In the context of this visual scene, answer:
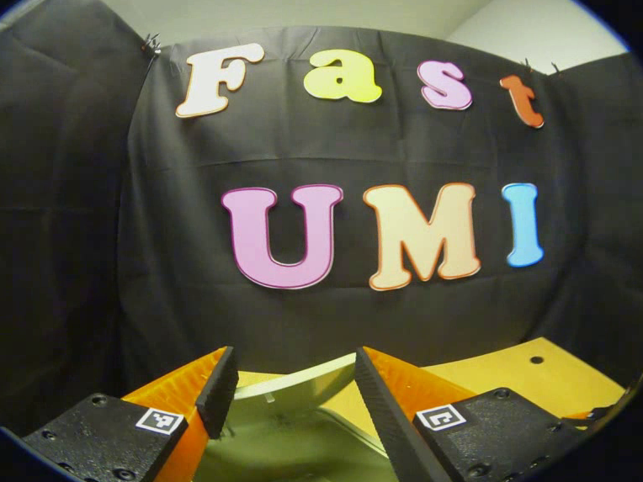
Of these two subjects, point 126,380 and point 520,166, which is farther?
point 520,166

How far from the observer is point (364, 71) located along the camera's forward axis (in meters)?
0.647

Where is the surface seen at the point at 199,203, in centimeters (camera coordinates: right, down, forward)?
(-31.4, -10.8, 63.7)

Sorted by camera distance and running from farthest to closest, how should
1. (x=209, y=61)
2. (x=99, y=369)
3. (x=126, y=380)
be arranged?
(x=209, y=61) → (x=126, y=380) → (x=99, y=369)

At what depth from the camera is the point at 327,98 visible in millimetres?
644

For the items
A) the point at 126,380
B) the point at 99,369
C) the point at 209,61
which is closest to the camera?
the point at 99,369

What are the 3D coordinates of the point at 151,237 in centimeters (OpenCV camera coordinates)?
(-45.9, -0.8, 63.1)

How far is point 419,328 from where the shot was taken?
2.249 ft

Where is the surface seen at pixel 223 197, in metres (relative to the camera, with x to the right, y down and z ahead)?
(-0.246, -0.126, 0.641)

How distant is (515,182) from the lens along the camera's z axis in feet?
2.181

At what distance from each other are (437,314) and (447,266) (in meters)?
0.154

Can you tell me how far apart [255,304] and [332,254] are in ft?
0.808

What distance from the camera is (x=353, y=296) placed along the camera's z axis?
66.8 cm

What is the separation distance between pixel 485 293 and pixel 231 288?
0.718m

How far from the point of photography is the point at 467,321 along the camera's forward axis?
2.259ft

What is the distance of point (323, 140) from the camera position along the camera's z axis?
64.4cm

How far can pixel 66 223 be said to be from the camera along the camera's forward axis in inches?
15.57

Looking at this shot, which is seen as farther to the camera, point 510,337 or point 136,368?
point 510,337

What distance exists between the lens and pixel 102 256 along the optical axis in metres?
0.531

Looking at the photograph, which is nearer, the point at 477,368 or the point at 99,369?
the point at 99,369

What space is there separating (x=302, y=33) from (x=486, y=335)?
1263mm

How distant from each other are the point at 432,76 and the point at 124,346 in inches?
52.61

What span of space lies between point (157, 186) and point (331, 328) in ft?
2.114
